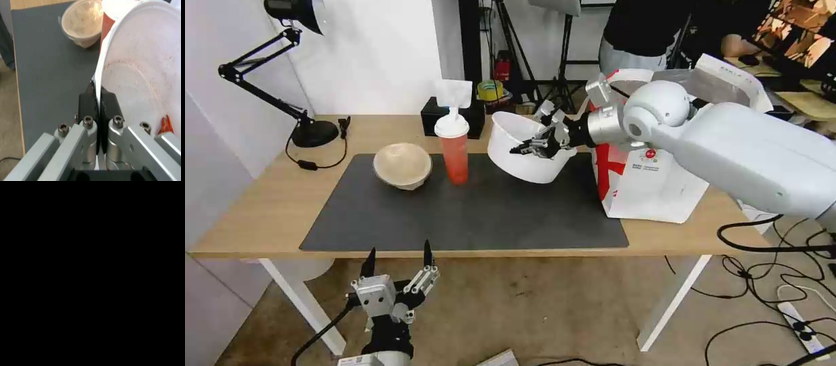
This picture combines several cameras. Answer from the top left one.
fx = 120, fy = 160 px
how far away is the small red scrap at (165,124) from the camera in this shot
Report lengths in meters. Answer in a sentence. The range from the camera to the small red scrap at (165,124) is 0.207 m.
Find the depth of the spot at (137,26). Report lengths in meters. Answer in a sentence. In camera coordinates, the spot at (137,26) has a depth of 0.171 m.
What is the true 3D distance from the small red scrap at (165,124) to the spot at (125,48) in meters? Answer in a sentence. The Euclidean distance from the small red scrap at (165,124) to the spot at (125,48) measures 0.117 m.
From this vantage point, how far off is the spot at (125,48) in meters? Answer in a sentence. The estimated depth of the spot at (125,48) from the camera is 0.185 m.
